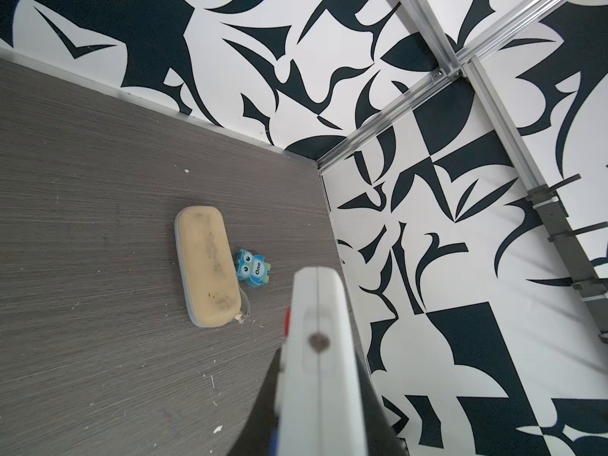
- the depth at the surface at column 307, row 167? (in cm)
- roughly 75.0 cm
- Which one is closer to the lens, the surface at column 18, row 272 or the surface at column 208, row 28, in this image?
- the surface at column 18, row 272
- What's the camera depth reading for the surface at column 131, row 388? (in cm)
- roughly 32.7 cm
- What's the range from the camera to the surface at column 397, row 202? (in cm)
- roughly 66.2 cm
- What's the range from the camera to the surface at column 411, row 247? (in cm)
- roughly 63.3 cm
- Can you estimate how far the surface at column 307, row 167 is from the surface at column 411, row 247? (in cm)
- roughly 35.6 cm
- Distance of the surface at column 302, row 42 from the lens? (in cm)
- roughly 45.9 cm
